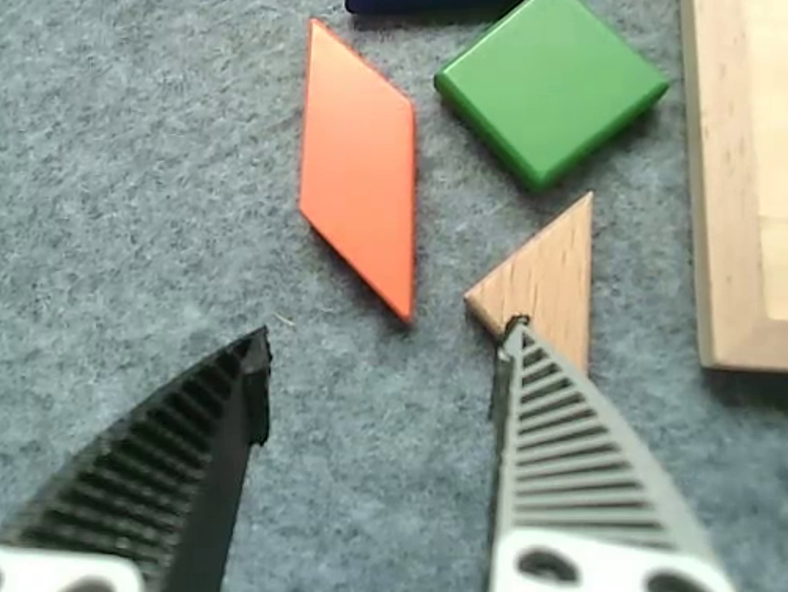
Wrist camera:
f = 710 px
Question: Imagine wiping the image blank with a sideways stroke beginning at the left border. Does the green square @ (551,81) vanish ahead of the centre point?
Answer: no

Question: Tapping the orange parallelogram @ (359,158) on its right side as the camera sees it: will that move the orange parallelogram @ (359,158) away from the wooden triangle @ (546,290)?
Answer: yes

Question: If this image were split down the middle into two tiles, which tile would lack the wooden triangle @ (546,290), right or left?
Answer: left

Question: If the image is rotated 180 degrees, which side of the green square @ (551,81) does the orange parallelogram @ (359,158) end up on: left or right?
Answer: right

Question: Trimming the picture strip by strip from its top, does the wooden triangle @ (546,290) survive longer than the orange parallelogram @ (359,158)?
Answer: yes

